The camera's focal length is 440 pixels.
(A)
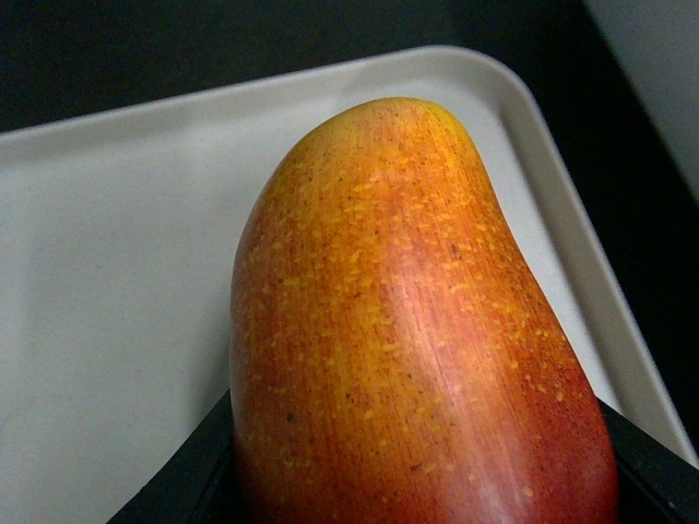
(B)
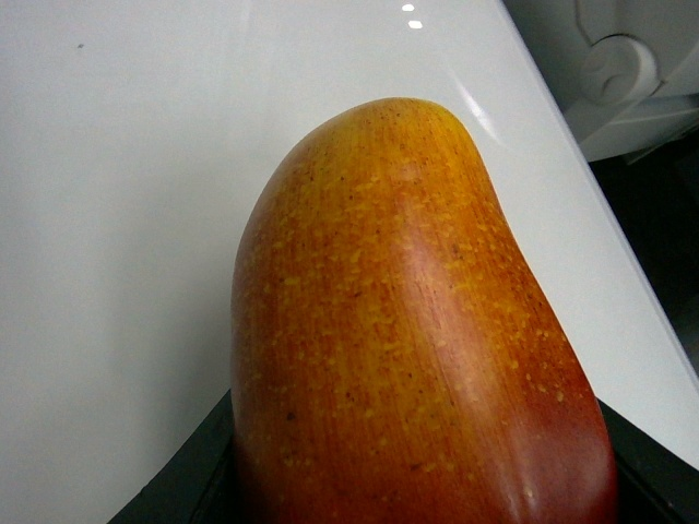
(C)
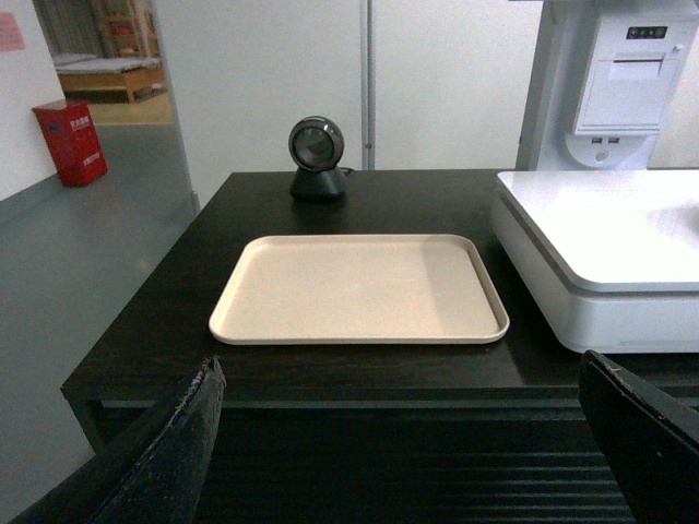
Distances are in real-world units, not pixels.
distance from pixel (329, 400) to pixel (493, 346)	17cm
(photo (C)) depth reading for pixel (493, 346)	42cm
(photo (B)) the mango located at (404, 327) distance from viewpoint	6cm
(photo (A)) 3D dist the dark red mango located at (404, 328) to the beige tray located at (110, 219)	14cm
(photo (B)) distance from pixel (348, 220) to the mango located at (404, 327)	2cm
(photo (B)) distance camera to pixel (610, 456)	7cm
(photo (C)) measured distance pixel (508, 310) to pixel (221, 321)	30cm
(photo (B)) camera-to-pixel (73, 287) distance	11cm
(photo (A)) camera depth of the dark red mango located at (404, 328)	6cm
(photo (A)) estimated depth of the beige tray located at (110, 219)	16cm
